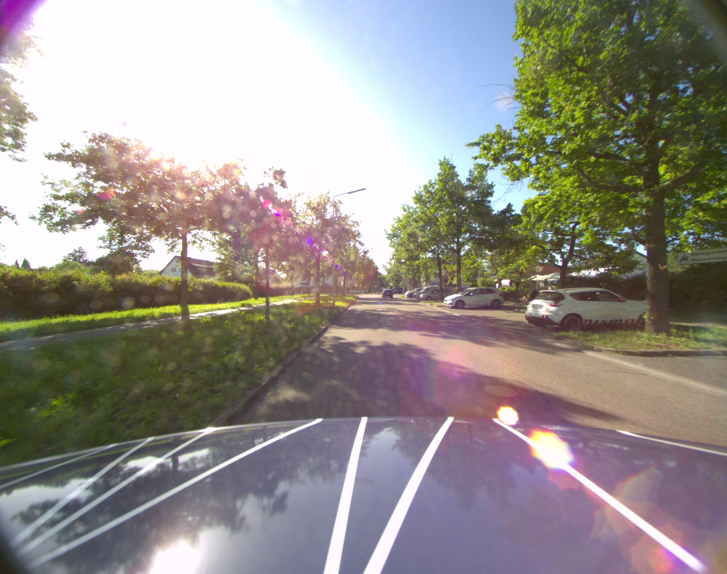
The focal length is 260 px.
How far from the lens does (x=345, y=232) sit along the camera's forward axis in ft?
64.4

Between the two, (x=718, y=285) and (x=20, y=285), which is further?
(x=20, y=285)

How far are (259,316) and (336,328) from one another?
4.75 m

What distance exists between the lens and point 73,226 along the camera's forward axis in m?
12.9

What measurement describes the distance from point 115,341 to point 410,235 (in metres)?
19.9

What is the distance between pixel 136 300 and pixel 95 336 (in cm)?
1116

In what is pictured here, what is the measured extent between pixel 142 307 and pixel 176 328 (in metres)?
11.9

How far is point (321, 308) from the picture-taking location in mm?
19011

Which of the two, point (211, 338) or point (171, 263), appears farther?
point (171, 263)

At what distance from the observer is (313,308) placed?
1848 centimetres

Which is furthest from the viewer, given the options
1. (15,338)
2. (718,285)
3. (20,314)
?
(20,314)

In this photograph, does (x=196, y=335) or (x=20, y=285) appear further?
(x=20, y=285)

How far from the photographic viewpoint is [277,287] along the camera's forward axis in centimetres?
5064

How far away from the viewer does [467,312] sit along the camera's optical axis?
17.3 m

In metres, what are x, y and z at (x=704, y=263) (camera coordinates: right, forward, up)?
(15.71, 11.80, 1.20)

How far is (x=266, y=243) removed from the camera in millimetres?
10406

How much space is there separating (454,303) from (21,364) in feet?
63.1

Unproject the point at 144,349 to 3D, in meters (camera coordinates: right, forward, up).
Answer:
(-5.15, 5.95, -1.39)

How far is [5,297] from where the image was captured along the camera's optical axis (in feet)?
36.2

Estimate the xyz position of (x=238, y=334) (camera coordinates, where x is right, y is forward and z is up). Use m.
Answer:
(-3.84, 7.75, -1.35)

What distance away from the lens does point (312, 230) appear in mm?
18442

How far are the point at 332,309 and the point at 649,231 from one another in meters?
14.7

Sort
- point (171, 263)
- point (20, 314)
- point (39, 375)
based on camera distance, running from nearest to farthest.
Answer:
point (39, 375)
point (20, 314)
point (171, 263)
